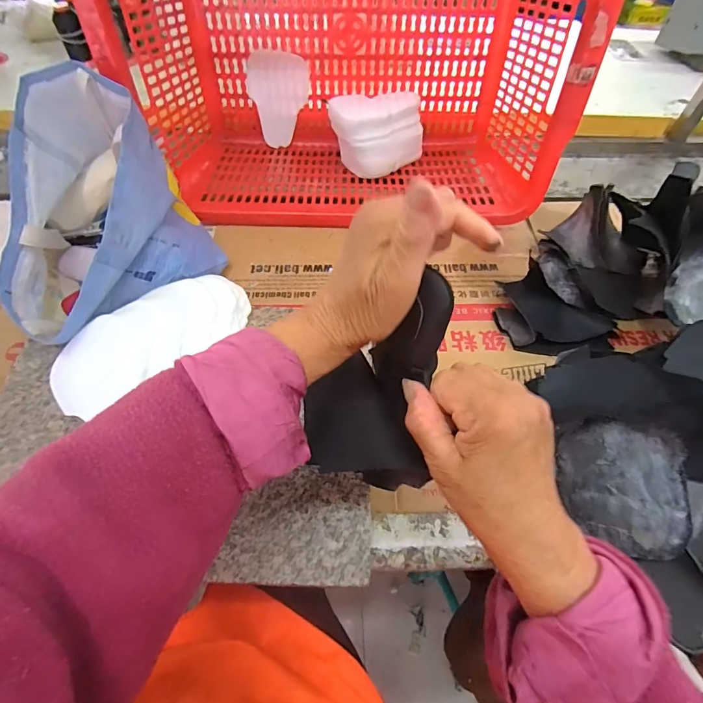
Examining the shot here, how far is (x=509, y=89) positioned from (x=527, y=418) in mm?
654

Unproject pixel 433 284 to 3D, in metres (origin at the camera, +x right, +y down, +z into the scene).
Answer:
(0.046, -0.037, 0.227)

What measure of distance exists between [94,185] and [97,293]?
8.17 inches

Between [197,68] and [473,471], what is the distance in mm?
748

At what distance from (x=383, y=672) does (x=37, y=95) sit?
117.5 centimetres

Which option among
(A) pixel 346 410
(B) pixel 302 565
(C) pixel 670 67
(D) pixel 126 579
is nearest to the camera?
(D) pixel 126 579

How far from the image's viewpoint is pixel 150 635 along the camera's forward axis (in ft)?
0.682

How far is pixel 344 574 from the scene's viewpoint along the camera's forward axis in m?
0.347

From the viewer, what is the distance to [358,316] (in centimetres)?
23.3

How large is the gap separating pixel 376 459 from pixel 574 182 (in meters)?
0.691

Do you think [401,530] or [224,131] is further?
[224,131]

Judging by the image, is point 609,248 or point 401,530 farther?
point 609,248

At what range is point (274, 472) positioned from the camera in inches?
9.87

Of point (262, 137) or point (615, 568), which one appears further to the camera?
point (262, 137)

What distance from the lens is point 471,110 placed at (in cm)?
71.3

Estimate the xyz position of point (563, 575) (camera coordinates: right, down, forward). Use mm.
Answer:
(105, 111, 202)

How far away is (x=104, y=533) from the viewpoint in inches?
7.54

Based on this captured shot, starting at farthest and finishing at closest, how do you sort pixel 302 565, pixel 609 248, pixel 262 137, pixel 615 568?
pixel 262 137, pixel 609 248, pixel 302 565, pixel 615 568

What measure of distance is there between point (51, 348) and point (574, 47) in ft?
2.320

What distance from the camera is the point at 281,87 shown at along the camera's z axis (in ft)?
2.233

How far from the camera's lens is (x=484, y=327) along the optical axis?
524 mm

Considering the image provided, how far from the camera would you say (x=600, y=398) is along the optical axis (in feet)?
1.232

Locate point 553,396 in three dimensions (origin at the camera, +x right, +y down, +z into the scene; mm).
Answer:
(194, 43, 390)
